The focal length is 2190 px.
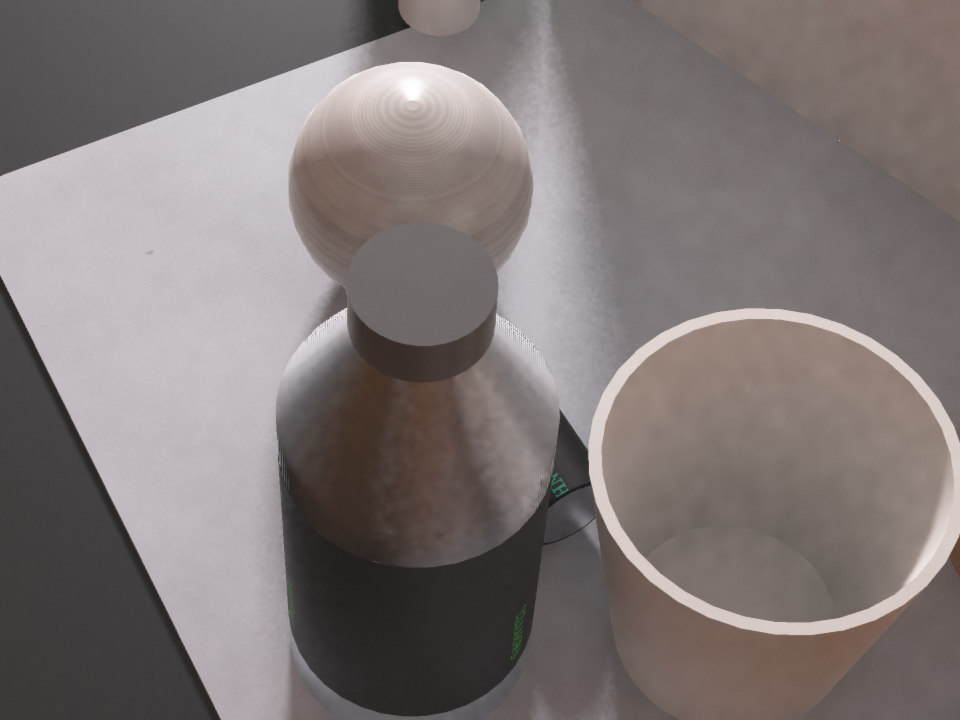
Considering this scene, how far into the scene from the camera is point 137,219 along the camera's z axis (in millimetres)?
626

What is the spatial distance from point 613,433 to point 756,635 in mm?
62

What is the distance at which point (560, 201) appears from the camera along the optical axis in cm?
63.6

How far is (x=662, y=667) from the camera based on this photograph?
20.46 inches

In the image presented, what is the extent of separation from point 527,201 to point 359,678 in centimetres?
14.3

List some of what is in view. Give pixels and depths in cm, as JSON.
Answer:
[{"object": "ball", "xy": [408, 164], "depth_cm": 56.1}]

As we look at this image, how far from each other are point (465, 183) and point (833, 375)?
10.9cm

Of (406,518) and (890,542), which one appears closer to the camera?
(406,518)

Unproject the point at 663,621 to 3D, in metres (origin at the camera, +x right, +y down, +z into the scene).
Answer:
(0.041, 0.059, 0.492)

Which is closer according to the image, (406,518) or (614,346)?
(406,518)

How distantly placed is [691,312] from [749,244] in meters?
0.030

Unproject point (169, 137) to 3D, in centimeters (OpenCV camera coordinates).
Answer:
(-9.1, -6.5, 64.3)

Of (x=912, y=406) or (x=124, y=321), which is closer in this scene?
(x=912, y=406)

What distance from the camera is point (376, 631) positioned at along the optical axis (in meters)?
0.492

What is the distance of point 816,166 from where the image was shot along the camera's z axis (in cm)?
64.7

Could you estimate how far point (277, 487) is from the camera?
57.9 centimetres

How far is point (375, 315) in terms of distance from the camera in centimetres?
42.6

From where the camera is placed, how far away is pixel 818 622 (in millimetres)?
473
